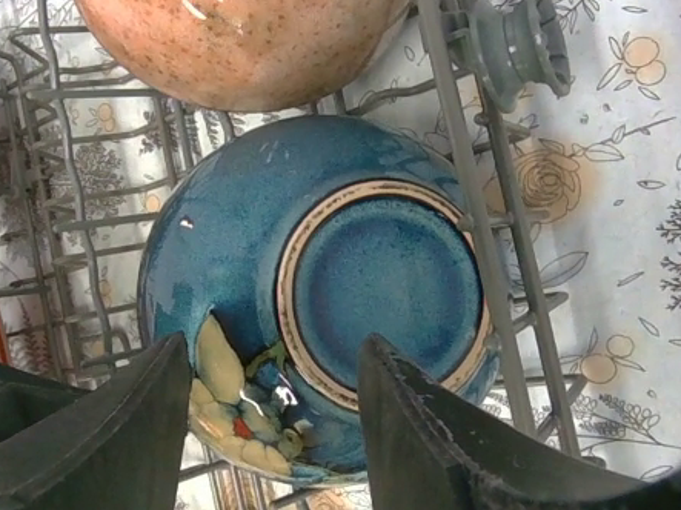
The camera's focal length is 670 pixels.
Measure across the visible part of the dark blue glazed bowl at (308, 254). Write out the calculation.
Real span ≈ 10.5 cm
Edges: (272, 124), (349, 481)
Span in pixels = √((349 − 272)² + (481 − 124)²) = 365 px
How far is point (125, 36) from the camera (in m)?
0.21
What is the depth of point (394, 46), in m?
0.26
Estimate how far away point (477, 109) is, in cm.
23.3
